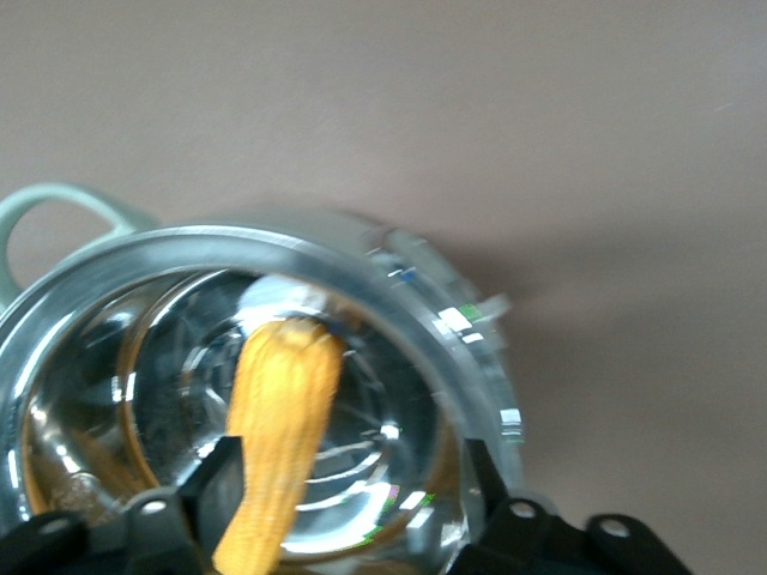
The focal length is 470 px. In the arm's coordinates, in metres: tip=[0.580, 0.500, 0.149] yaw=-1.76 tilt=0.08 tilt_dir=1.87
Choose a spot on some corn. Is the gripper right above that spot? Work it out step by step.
Corn: pixel (281, 400)
Going straight down, the gripper lands at: (378, 367)
Error right in the picture ≈ -0.049 m
Error up in the picture ≈ -0.009 m
Picture right, in the arm's axes = (cos(yaw), sin(yaw)) = (cos(-1.76), sin(-1.76)) = (-0.188, -0.982)
Picture up, in the arm's axes = (-sin(yaw), cos(yaw)) = (0.982, -0.188)
Move = error right × picture right + error up × picture up = -0.049 × (-0.188, -0.982) + (-0.009) × (0.982, -0.188) = (0.000, 0.050) m
Target = tip + move = (0.580, 0.500) + (0.000, 0.050) = (0.580, 0.550) m
Distance to move = √(0.000² + 0.050²) = 0.050 m
Lined up (within 0.02 m)? 0.050 ≥ 0.02, so no
